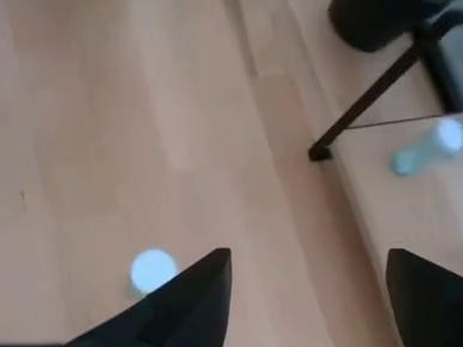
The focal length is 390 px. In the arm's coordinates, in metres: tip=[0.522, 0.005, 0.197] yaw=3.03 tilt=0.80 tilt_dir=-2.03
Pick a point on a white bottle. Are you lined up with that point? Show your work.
White bottle: pixel (443, 142)
Going straight down, the gripper lands at: (190, 329)
Error right in the image ~ 0.167 m
Error up in the image ~ 0.134 m
Image right, in the arm's axes = (cos(yaw), sin(yaw)) = (cos(3.03), sin(3.03)) = (-0.994, 0.111)
Image up, in the arm's axes = (-sin(yaw), cos(yaw)) = (-0.111, -0.994)
Move = error right * image right + error up * image up = 0.167 * (-0.994, 0.111) + 0.134 * (-0.111, -0.994) = (-0.181, -0.115) m
New position = tip + move = (0.522, 0.005) + (-0.181, -0.115) = (0.341, -0.110) m
Length of the move = sqrt((-0.181)**2 + (-0.115)**2) = 0.214 m
Lined up (within 0.02 m)? 0.214 >= 0.02, so no
